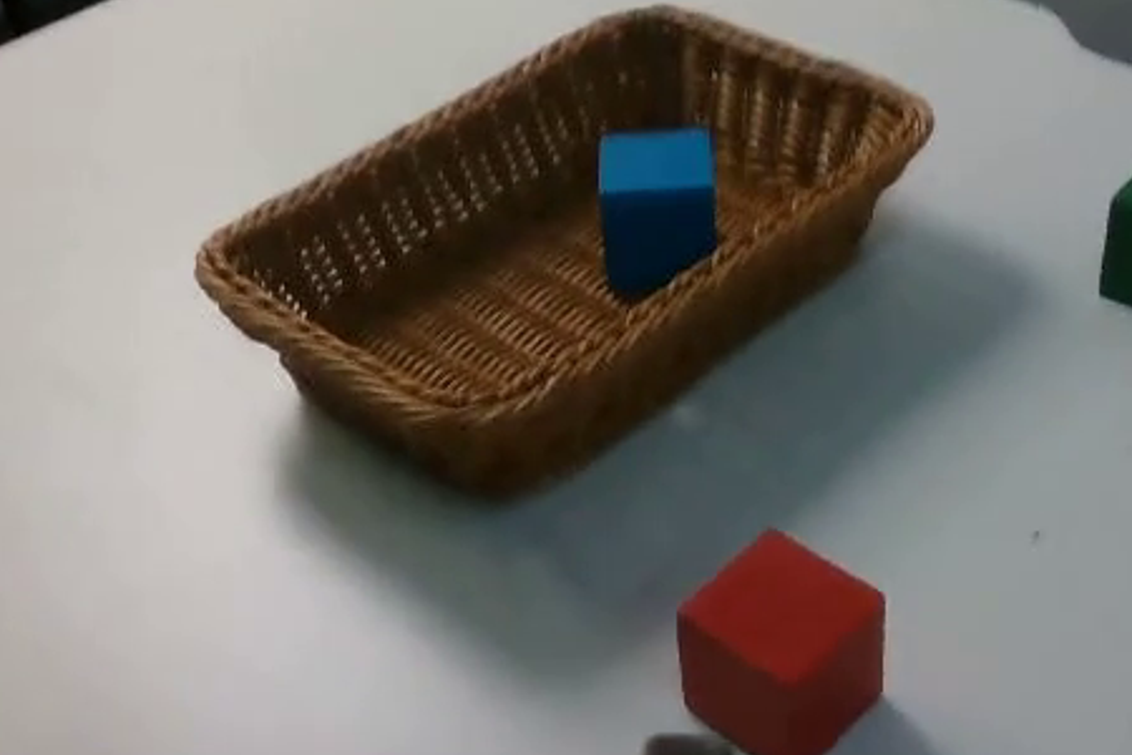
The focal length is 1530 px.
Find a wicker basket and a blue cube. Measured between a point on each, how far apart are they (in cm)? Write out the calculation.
Wicker basket: at (426, 290), depth: about 71.2 cm
Blue cube: at (655, 174), depth: about 66.9 cm
Gap across the image: about 11.6 cm
Depth gap = 71.2 - 66.9 = 4.3 cm
Straight-line distance = sqrt(gap across the image^2 + depth gap^2) = sqrt(11.6^2 + 4.3^2) = 12.4 cm
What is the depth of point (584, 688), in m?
0.541
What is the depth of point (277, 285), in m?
0.671
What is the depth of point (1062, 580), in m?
0.561
